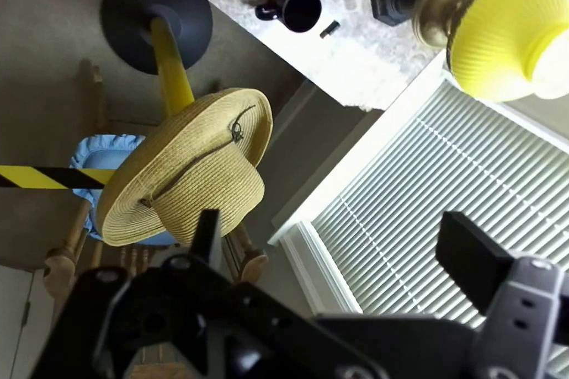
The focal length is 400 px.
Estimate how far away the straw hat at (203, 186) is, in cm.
52.5
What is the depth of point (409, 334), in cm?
9.1
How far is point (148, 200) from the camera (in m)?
0.52
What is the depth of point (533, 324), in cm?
8.5
